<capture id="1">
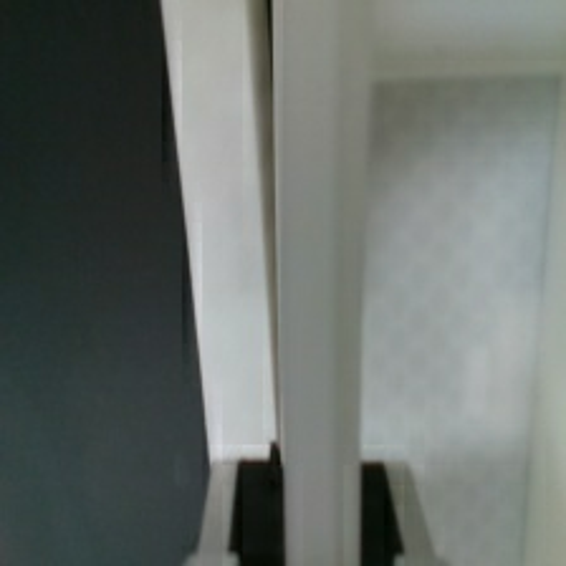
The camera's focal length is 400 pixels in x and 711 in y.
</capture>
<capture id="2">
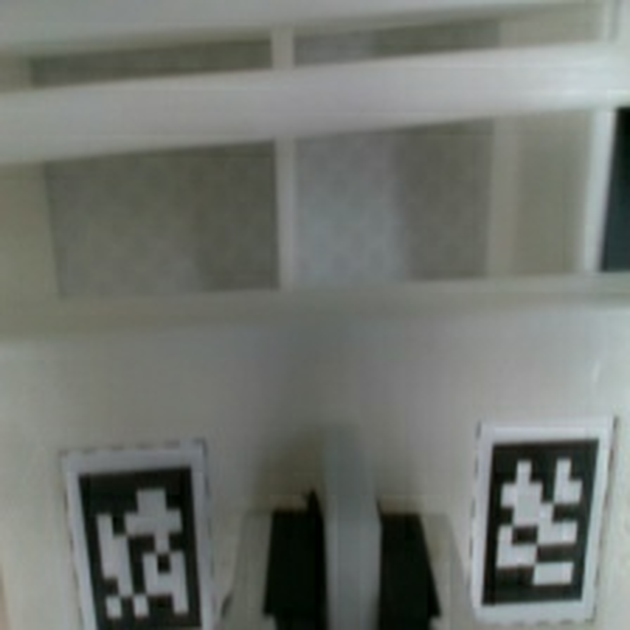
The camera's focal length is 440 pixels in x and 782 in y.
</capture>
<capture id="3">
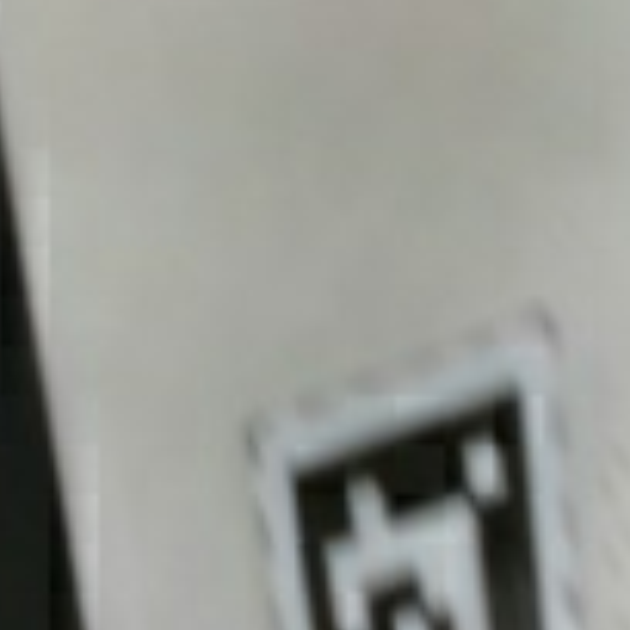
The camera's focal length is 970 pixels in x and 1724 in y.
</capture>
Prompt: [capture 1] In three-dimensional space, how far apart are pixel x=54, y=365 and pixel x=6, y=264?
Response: Best guess: 2.7 cm.

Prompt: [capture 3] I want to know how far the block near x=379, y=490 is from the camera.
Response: Somewhere near 8.7 cm.

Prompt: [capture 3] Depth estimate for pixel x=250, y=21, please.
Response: 8.4 cm from the camera.

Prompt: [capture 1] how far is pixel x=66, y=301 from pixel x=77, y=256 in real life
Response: The distance is about 1.2 cm.

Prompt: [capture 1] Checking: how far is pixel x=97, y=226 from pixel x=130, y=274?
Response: Around 1.4 cm.

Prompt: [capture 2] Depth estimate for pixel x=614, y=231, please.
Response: It's roughly 13.5 cm from the lens.

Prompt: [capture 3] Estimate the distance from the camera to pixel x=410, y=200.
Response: Pixel x=410, y=200 sits about 8.5 cm away.

